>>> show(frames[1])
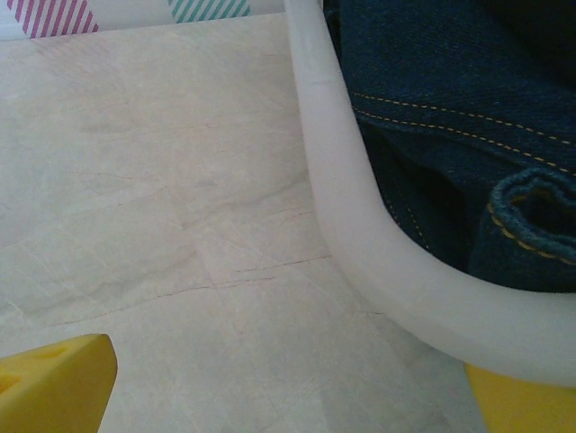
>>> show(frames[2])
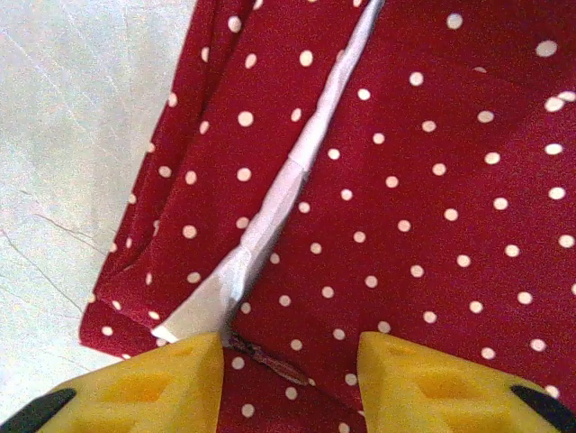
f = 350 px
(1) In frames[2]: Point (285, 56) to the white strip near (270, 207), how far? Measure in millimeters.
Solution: 43
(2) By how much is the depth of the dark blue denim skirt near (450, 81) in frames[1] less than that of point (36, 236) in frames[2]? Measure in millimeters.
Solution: 26
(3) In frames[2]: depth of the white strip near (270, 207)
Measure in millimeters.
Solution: 101
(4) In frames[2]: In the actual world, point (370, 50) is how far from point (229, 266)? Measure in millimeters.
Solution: 75
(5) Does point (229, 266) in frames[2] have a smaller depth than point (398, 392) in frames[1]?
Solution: Yes.
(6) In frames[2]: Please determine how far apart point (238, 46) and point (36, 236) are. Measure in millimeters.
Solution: 99
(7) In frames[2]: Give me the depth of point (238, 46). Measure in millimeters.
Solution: 101
